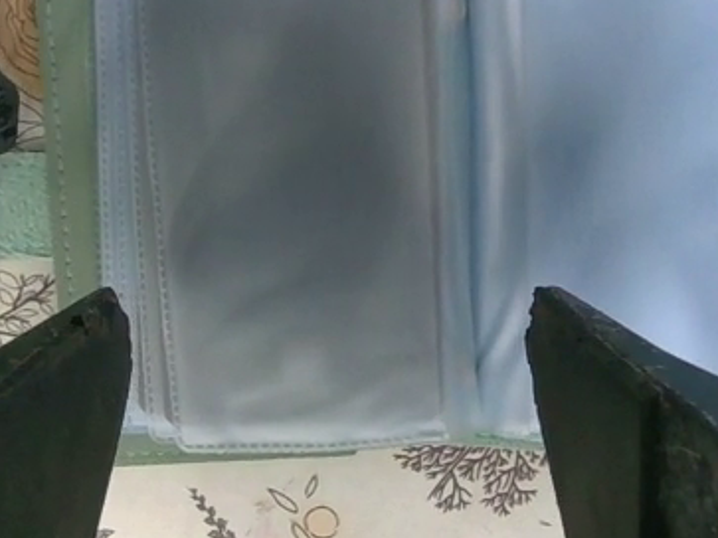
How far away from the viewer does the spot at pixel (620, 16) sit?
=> 15.2 cm.
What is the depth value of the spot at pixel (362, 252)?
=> 16.4 cm.
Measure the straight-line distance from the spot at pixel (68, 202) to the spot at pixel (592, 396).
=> 10.6 cm.
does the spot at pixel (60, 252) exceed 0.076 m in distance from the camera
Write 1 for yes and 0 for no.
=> 1
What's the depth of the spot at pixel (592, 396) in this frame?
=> 11.5 cm.
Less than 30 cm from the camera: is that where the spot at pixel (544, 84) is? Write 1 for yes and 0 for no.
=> 1
